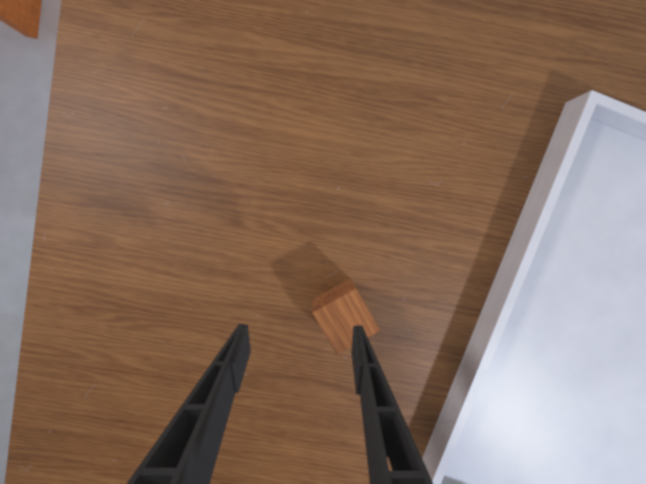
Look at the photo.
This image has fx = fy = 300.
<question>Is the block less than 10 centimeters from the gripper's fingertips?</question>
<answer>yes</answer>
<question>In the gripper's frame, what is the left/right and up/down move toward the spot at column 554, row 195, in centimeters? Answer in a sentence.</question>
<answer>Jog 16.7 centimeters to the right and 5.2 centimeters up.</answer>
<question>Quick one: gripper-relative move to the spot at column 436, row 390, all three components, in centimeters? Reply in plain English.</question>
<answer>9.9 centimeters to the right, 9.4 centimeters down and 4.7 centimeters forward in the hand's frame.</answer>
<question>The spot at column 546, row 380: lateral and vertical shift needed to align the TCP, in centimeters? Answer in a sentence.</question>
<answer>Move the gripper 18.2 centimeters to the right and 8.5 centimeters down.</answer>
